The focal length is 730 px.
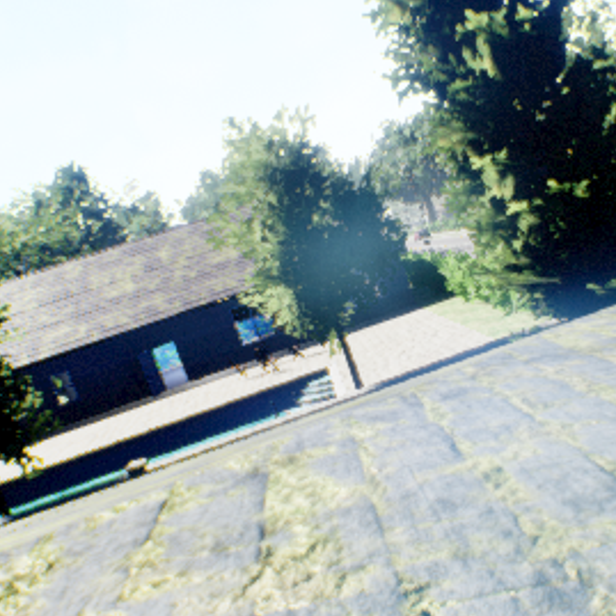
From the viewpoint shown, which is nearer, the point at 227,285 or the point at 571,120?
the point at 571,120

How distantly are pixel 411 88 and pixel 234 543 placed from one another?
1149cm

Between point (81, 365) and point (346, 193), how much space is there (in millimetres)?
23997

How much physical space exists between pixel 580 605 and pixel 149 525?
149cm

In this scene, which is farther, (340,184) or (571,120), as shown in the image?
(340,184)

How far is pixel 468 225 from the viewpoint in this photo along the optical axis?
40.0ft

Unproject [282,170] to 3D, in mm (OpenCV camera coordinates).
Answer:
(-485, -3341, 18138)

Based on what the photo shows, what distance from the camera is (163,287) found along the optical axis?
1532 inches

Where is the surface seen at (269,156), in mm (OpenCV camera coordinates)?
(-781, -3523, 17443)

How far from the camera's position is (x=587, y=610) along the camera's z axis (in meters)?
1.47

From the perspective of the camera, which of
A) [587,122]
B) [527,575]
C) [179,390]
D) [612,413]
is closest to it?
[527,575]

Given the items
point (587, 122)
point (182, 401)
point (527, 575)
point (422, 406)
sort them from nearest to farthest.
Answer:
1. point (527, 575)
2. point (422, 406)
3. point (587, 122)
4. point (182, 401)

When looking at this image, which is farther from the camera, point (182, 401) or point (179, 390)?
point (179, 390)

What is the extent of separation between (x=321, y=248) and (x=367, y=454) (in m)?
15.0

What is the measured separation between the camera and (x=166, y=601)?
6.28 ft

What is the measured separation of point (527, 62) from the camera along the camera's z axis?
1162 cm

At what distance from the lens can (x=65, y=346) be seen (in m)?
37.5

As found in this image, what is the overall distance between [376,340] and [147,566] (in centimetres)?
2835

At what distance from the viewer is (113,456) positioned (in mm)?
27993

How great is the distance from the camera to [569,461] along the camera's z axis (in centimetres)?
241

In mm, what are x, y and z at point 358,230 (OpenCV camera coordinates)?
(1286, -1834, 17262)

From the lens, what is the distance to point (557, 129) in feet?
37.8

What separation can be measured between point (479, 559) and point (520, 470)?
671 millimetres
